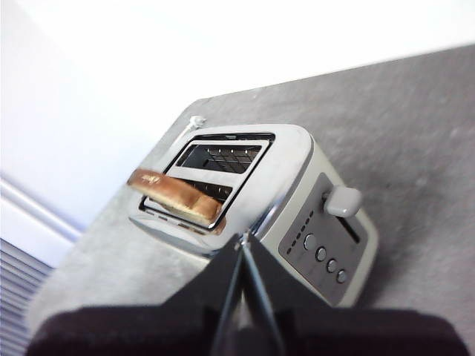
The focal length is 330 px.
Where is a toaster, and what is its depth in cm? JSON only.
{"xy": [279, 190], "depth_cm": 26.8}
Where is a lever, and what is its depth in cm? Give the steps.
Pixel: (344, 202)
Opposite edges: (322, 198), (360, 205)
Apparent size = sqrt((360 - 322)^2 + (205 - 198)^2) = 39 px
True size ≈ 3.3 cm
Distance = focal length * true size / apparent size = 330 * 3.3 / 39 = 27.9 cm
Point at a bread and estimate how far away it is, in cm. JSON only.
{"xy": [180, 198], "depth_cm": 29.1}
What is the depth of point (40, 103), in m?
1.28
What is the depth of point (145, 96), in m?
1.33
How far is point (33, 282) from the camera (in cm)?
131.7
